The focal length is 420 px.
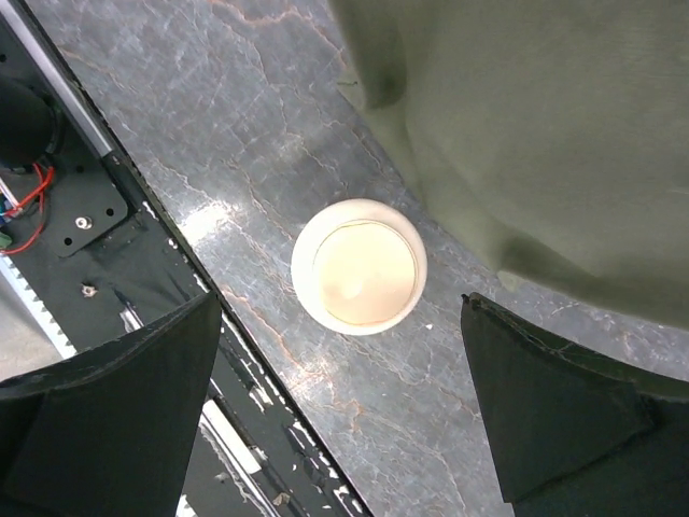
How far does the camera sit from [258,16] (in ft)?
1.060

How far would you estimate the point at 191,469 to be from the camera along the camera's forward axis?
0.336 meters

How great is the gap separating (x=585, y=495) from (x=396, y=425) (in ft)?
0.917

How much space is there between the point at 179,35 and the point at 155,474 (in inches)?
12.97

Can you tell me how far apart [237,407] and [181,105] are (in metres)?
0.244

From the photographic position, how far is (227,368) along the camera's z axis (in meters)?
0.336

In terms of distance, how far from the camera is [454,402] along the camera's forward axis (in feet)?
1.117

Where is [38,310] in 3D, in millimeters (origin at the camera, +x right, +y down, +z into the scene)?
(-244, 41, 331)

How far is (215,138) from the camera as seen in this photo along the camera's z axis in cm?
32.8

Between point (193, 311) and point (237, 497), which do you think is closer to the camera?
point (193, 311)

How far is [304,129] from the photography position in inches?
12.91

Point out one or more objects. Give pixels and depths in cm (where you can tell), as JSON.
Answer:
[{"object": "bag", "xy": [538, 129]}, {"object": "cream jar", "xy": [359, 266], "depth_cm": 17.9}, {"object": "black mounting rail", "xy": [97, 226], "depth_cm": 32.3}]

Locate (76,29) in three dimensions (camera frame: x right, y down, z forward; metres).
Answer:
(-0.208, -0.179, 0.323)

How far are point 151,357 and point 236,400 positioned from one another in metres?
0.261

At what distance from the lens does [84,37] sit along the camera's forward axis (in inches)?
12.73

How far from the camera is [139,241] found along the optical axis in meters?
0.331

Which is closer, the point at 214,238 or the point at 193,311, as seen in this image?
the point at 193,311

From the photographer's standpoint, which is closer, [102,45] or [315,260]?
[315,260]
